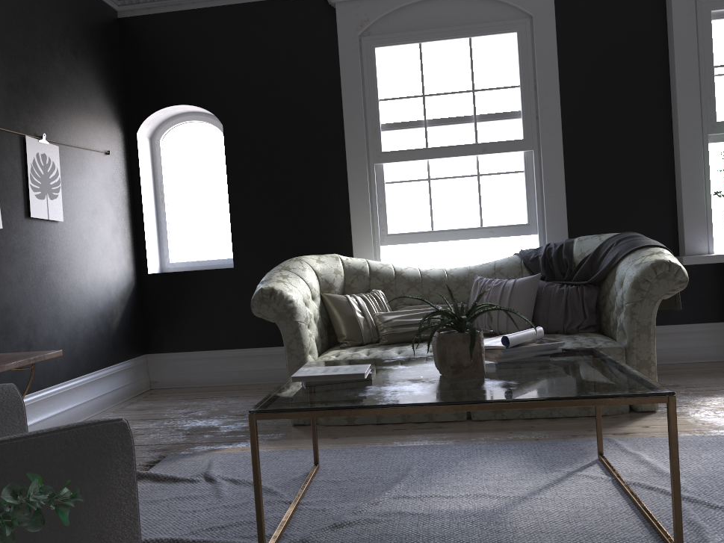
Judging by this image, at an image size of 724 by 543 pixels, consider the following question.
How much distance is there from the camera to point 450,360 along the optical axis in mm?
2595

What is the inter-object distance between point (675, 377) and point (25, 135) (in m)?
5.07

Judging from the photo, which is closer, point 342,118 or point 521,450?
point 521,450

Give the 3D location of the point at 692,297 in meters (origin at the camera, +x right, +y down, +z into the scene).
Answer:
(2.81, 0.22, 5.66)

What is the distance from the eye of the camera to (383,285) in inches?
206

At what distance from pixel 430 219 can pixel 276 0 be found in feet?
7.93

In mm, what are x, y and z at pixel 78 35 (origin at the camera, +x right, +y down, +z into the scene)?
(-2316, -1930, 5439)

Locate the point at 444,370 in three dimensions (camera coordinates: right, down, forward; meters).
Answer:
(0.33, 0.39, 2.62)

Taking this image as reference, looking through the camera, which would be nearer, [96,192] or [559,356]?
[559,356]

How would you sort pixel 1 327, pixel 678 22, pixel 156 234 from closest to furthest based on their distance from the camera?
1. pixel 1 327
2. pixel 678 22
3. pixel 156 234

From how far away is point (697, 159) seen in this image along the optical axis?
549cm

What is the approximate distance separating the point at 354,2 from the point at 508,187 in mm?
2080

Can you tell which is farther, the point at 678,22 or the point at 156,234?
the point at 156,234

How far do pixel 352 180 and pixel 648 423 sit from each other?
313cm

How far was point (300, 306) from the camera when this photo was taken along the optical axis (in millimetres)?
4448

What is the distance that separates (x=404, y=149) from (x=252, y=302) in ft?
7.18

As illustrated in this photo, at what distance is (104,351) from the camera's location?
5462 millimetres

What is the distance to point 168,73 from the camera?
241 inches

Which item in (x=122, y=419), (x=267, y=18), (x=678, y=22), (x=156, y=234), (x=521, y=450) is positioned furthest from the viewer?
(x=156, y=234)

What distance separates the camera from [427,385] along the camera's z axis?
2.57 meters

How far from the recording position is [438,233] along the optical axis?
5.83 m

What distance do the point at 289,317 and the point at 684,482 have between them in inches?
97.5

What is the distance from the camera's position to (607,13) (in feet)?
18.6
